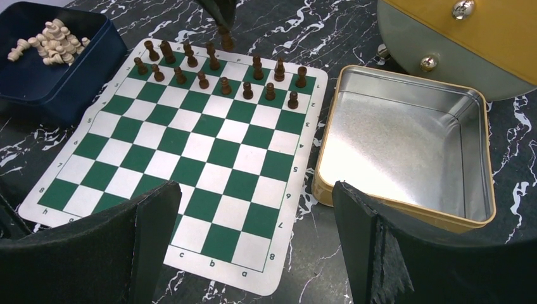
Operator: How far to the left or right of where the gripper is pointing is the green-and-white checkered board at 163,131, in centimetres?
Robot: Left by 13.9 centimetres
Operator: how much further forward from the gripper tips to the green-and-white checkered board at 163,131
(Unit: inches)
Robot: 7.6 inches
